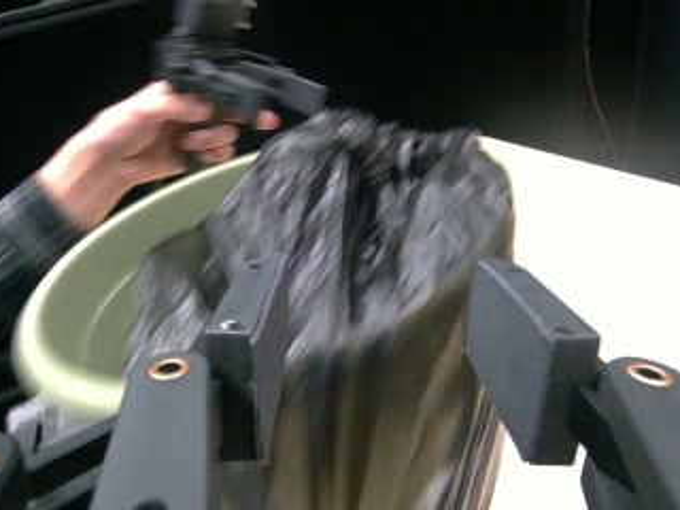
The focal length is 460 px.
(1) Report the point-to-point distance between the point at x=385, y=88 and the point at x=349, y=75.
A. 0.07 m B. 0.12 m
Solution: B
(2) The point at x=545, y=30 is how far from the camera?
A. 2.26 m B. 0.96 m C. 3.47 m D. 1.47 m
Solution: D
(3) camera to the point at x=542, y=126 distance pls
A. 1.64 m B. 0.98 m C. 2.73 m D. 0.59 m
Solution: A
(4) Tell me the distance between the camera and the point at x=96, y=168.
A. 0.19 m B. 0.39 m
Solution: B
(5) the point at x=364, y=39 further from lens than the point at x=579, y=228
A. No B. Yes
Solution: B
